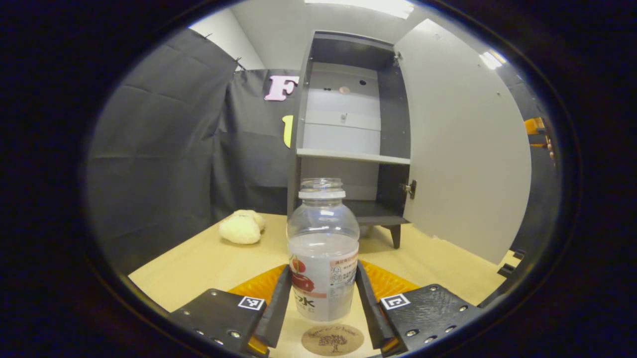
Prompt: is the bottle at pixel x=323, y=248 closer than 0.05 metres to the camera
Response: No.

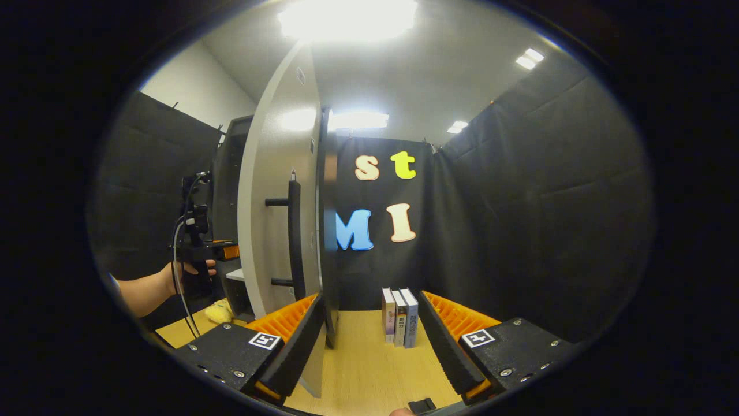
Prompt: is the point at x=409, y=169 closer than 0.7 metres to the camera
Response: No.

